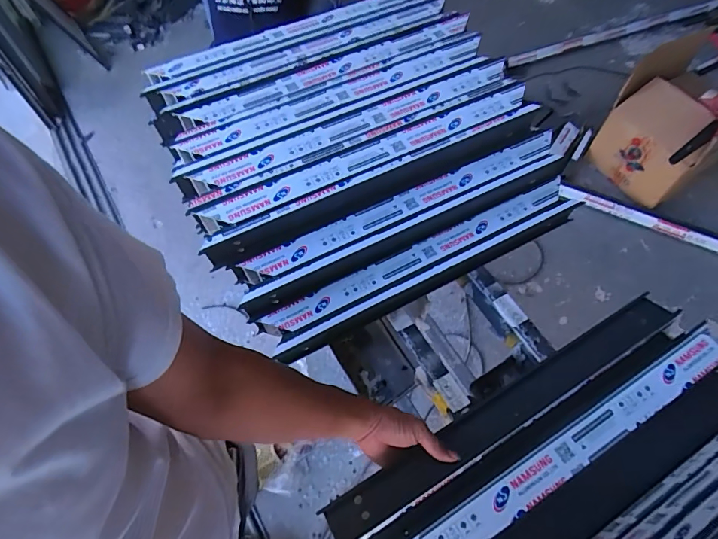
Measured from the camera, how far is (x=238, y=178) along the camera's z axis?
2.070 ft

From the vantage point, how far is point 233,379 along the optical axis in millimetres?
381

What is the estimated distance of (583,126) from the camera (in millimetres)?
1862

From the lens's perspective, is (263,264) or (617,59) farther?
(617,59)

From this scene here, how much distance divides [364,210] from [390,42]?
0.34m

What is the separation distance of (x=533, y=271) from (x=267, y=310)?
129.2cm

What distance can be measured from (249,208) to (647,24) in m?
2.62

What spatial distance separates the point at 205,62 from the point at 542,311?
4.428 ft

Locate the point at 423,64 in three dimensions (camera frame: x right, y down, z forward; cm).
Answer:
(11.4, -36.2, 74.7)

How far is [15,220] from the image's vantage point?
0.614ft

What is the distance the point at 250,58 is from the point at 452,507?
2.532ft

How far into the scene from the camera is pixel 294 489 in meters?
1.22

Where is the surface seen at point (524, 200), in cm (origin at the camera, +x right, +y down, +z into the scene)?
(28.6, -11.9, 73.2)

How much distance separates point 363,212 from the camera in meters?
0.66

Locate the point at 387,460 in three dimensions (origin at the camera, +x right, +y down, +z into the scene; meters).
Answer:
(0.039, 0.254, 0.564)

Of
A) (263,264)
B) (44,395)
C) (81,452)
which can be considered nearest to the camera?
(44,395)

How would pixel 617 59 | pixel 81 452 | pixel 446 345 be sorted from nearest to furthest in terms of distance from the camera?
pixel 81 452, pixel 446 345, pixel 617 59

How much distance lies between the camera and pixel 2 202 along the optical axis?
18.3cm

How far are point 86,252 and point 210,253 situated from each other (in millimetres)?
382

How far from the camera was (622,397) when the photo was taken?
1.882 feet

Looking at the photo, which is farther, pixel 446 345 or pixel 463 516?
pixel 446 345

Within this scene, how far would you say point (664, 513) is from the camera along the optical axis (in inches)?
17.59

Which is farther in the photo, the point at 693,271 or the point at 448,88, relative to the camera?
the point at 693,271
